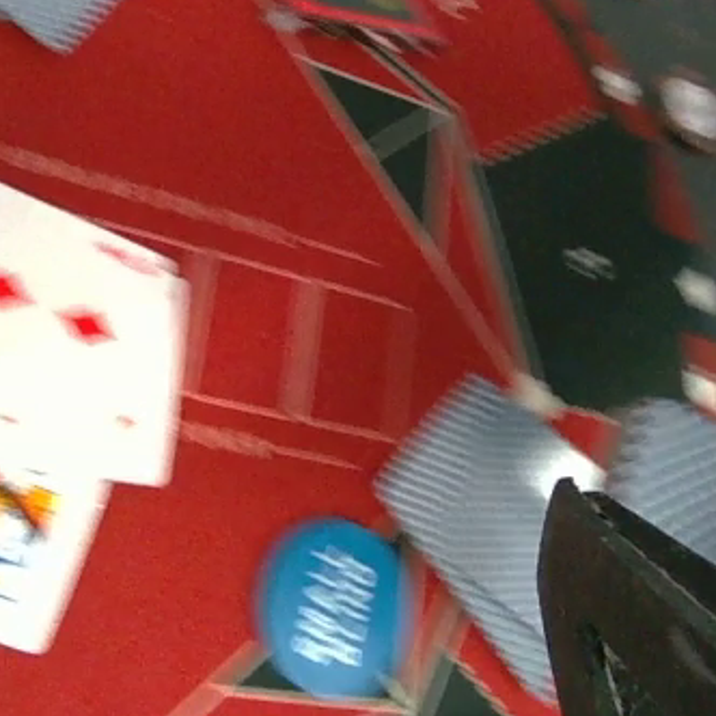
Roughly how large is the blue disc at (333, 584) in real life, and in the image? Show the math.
Actual size ≈ 4.9 cm
Endpoints: (333, 518), (333, 697)
Size in pixels = 697 - 518 = 179 px
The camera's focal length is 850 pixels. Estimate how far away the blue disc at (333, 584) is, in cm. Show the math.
Depth = focal length * actual size / size in pixels = 850 * 4.9 / 179 = 23.3 cm
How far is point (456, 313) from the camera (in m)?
0.295
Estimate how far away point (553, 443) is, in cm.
29.2
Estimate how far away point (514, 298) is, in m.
0.307
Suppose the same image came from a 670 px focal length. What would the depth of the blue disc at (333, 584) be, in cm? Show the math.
Depth = focal length * actual size / size in pixels = 670 * 4.9 / 179 = 18.3 cm
